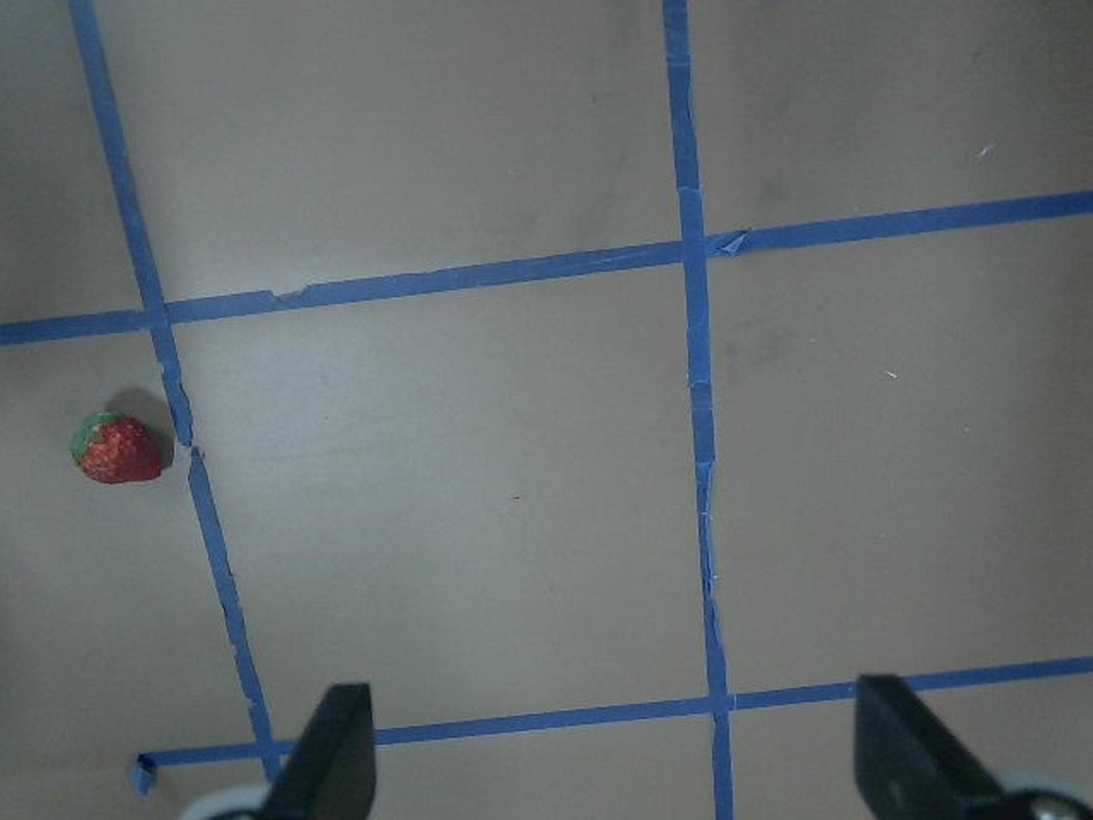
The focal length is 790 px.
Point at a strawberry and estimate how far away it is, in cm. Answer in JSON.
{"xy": [115, 451], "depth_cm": 34.4}
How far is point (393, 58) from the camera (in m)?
0.325
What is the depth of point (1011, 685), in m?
0.413
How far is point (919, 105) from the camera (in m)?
0.331
